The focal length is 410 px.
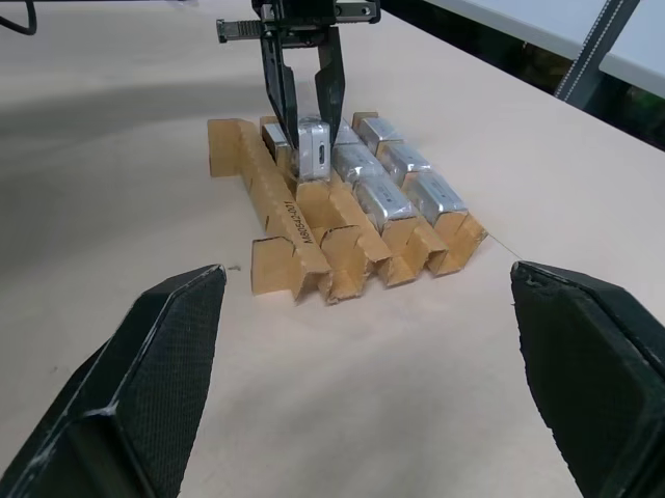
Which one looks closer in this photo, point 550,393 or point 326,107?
point 550,393

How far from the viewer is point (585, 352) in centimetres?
6.9

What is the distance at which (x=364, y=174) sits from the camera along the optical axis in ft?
1.008

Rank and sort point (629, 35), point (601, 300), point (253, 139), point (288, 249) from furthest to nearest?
point (629, 35), point (253, 139), point (288, 249), point (601, 300)

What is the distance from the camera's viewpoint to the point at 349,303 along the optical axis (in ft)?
0.915

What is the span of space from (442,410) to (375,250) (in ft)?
0.337

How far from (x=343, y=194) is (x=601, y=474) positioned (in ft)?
0.826

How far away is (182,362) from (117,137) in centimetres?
35.7

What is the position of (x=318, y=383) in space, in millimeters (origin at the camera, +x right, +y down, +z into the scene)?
(-4, 77, 233)

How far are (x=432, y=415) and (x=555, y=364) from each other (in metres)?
0.167

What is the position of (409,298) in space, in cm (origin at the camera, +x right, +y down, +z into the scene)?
(6.0, 3.6, 29.3)

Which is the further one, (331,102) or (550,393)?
(331,102)

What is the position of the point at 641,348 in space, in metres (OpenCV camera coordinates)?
(0.048, 0.015, 0.061)

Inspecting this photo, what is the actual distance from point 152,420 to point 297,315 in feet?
0.664

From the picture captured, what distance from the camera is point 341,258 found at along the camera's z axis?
0.888ft

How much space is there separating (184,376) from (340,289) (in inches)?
7.73

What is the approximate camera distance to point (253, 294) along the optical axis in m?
0.269

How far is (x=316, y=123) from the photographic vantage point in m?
0.280

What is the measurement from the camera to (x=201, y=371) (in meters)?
0.084

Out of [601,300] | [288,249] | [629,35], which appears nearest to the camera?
[601,300]

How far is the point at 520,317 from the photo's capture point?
9.4 cm

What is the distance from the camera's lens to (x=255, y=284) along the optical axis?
26.2cm
